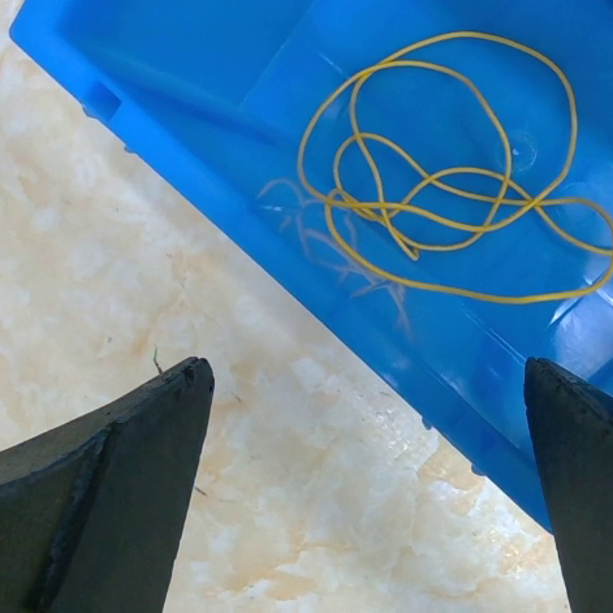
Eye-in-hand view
<question>The blue bin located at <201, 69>: how far in front of the fingers, along the direction the hand points (inches)?</question>
<answer>5.1 inches.</answer>
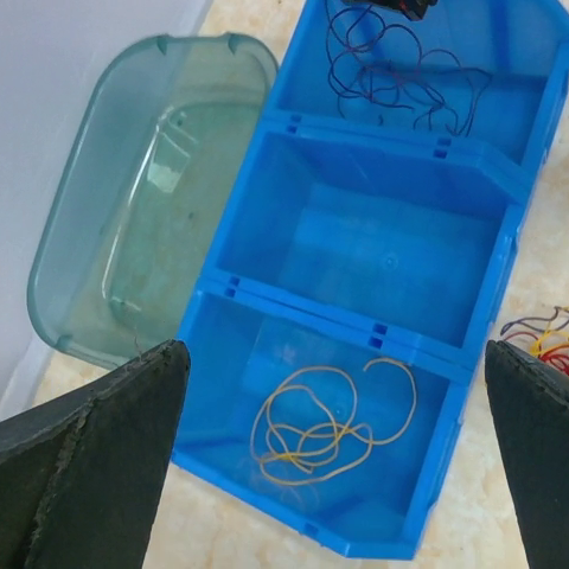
<question>The blue bin located at <254, 338>: how far in front of the fingers, along the direction the hand points (inches)?</question>
<answer>8.6 inches.</answer>
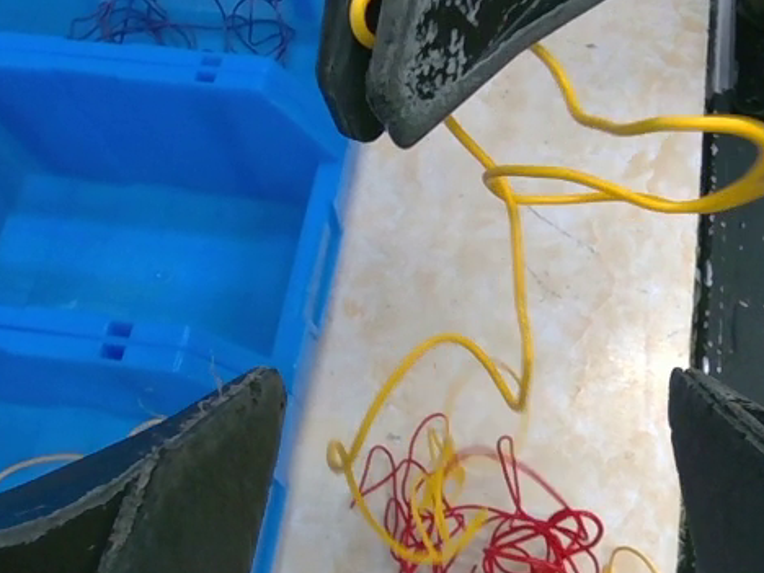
<question>The blue bin located at <88, 198>: how far in front of the fingers, along the direction the hand points (inches)?</question>
<answer>10.5 inches.</answer>
